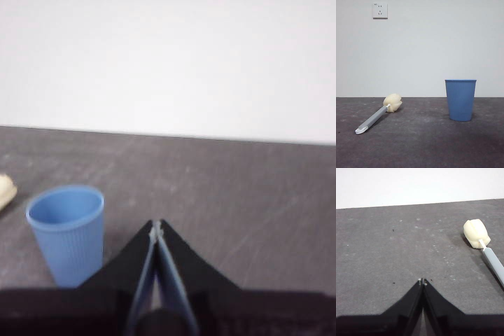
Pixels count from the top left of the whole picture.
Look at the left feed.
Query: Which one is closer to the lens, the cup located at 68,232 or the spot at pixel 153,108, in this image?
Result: cup located at 68,232
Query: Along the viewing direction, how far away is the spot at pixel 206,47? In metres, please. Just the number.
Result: 0.71
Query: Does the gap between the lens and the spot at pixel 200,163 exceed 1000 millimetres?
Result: no
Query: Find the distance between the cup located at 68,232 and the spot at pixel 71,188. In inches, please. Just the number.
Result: 3
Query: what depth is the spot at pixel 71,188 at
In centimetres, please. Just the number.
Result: 38
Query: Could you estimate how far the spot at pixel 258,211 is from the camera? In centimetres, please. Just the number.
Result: 52
